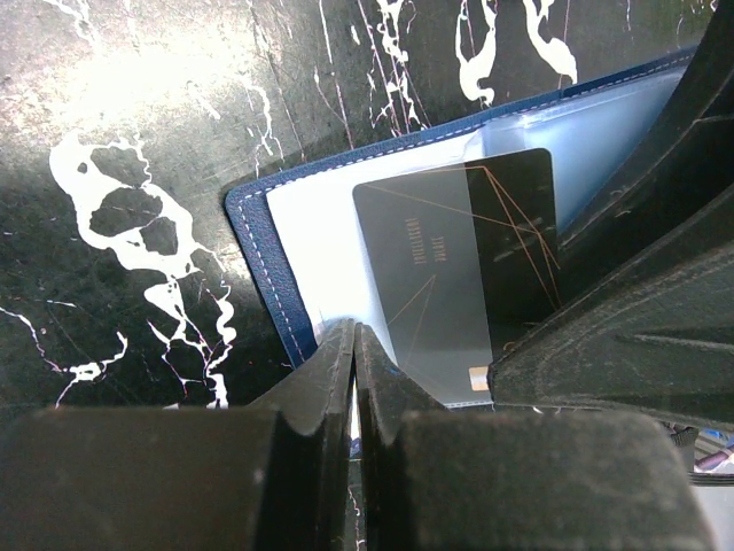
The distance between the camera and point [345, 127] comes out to 5.6 inches.
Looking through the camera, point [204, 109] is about 4.7 inches away.
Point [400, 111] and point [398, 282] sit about 2.3 inches from each other.
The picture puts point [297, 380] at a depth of 3.7 inches.
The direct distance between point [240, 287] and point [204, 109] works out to 2.0 inches.
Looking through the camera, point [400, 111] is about 5.9 inches away.
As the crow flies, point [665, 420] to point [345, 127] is 4.7 inches.
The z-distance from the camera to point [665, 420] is 4.4 inches.
